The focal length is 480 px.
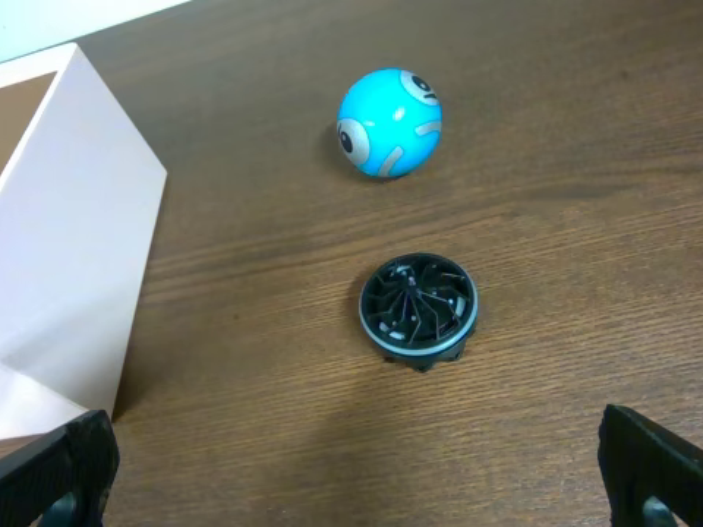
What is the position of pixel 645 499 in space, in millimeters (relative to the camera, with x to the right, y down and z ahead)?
(49, 40, 80)

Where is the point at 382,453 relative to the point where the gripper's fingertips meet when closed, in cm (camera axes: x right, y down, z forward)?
(1.5, 4.5, 10.5)

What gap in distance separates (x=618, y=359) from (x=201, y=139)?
0.316 meters

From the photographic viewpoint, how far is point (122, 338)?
0.862 ft

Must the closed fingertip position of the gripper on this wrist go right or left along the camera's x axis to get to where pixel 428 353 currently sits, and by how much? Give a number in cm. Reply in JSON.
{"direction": "right", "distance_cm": 3.4}

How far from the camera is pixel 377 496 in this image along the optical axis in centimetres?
19.0

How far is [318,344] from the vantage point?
0.781 ft

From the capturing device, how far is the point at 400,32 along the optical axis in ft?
1.294

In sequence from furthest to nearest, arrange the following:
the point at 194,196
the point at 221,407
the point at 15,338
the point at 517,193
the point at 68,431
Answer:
the point at 194,196, the point at 517,193, the point at 221,407, the point at 15,338, the point at 68,431

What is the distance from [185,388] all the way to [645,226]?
0.244m

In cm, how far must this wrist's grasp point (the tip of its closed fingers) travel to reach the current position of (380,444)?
11.7

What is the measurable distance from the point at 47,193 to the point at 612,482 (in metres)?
0.255

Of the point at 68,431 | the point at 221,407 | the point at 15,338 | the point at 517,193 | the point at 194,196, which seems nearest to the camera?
the point at 68,431

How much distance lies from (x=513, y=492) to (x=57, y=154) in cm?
26.5

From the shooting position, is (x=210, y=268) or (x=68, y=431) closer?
(x=68, y=431)

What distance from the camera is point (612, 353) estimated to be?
203 millimetres

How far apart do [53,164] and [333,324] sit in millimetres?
164

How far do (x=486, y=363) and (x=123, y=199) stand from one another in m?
0.231

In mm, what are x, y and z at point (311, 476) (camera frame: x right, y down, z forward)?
(-17, 90, 201)

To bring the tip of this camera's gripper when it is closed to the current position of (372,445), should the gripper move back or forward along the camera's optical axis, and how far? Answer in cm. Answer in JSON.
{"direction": "forward", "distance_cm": 10.8}

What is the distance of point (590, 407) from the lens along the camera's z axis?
192mm

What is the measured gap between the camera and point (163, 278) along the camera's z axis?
28.9cm

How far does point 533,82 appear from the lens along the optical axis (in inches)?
12.51

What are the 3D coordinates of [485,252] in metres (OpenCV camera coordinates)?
(0.069, -0.006, 0.247)

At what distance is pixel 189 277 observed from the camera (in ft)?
0.933

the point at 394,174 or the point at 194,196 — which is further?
the point at 194,196
